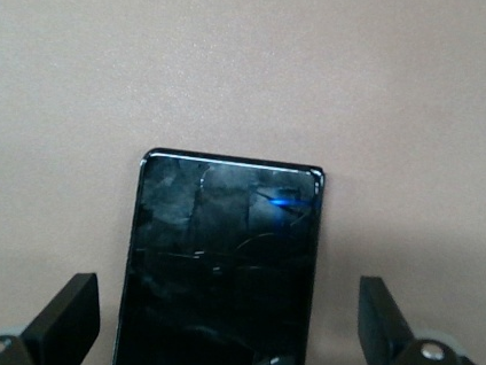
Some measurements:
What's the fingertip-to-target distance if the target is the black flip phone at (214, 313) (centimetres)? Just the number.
1.2
